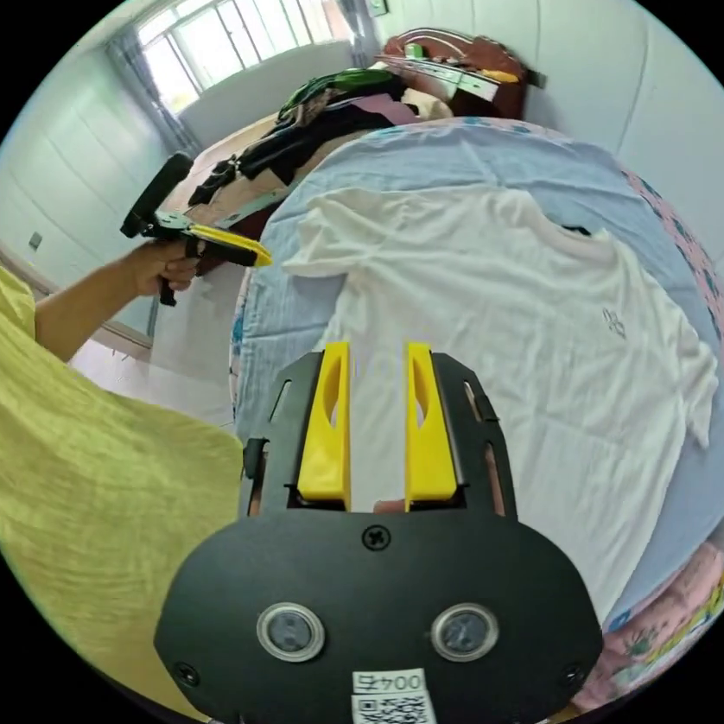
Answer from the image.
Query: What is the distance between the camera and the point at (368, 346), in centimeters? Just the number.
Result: 34.2
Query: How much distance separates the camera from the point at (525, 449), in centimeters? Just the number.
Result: 25.6
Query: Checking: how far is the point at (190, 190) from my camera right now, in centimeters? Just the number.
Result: 134.8
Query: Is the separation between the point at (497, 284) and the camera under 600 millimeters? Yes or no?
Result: Yes
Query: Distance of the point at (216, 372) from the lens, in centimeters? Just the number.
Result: 146.1
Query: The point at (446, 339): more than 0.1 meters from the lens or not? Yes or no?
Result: Yes
